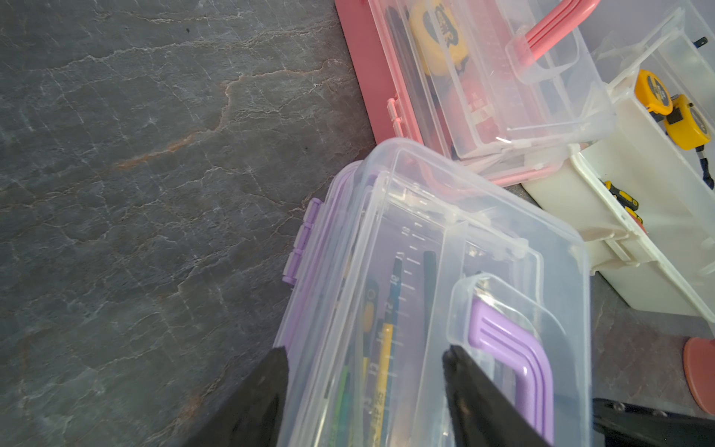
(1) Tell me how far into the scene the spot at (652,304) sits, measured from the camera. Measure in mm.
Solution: 319 mm
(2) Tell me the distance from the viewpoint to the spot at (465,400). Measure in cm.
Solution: 8 cm
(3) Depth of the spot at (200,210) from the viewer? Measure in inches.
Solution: 8 in
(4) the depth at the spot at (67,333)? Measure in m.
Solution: 0.16 m
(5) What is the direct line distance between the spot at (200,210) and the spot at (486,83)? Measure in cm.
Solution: 23 cm
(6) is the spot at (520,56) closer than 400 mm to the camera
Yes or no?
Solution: yes
